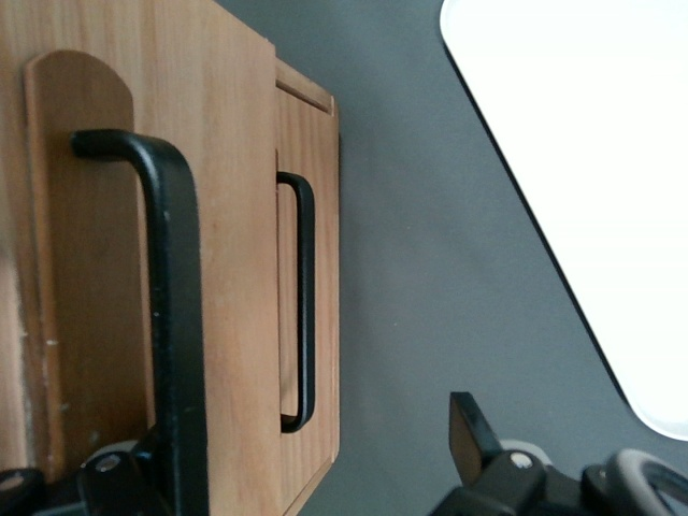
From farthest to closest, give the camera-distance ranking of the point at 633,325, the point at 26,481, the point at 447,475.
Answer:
the point at 447,475
the point at 633,325
the point at 26,481

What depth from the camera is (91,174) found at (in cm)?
12.7

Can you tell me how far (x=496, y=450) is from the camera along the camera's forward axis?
10.3 centimetres

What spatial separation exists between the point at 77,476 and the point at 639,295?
1.139 feet

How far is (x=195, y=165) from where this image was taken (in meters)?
0.17

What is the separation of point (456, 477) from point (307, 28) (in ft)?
1.42

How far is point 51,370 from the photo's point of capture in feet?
0.38

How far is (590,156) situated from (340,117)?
208mm

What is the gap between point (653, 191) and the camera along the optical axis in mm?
294

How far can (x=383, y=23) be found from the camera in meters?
0.35

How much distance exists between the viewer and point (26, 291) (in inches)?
4.37

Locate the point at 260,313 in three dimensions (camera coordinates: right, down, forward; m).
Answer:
(-0.045, 0.028, 0.210)

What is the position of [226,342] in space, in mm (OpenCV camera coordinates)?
(-55, 37, 184)

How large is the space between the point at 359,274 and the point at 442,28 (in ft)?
0.72

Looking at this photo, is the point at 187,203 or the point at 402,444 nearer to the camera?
the point at 187,203

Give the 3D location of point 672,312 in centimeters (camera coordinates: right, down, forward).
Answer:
(23.4, 3.9, 29.7)

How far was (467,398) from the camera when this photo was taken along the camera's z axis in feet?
0.44

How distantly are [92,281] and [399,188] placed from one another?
276 millimetres

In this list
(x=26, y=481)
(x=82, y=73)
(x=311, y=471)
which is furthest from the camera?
(x=311, y=471)

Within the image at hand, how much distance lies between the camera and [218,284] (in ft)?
0.60

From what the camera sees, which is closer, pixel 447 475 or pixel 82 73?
pixel 82 73

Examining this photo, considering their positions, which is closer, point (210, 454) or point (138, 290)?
point (138, 290)
